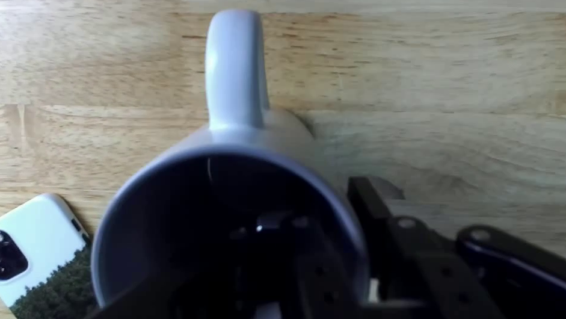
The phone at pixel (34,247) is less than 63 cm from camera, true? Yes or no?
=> yes
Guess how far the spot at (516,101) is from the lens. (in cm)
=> approx. 24.2 cm
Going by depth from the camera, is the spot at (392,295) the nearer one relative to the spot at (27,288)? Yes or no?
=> yes
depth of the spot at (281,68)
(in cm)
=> approx. 23.9 cm
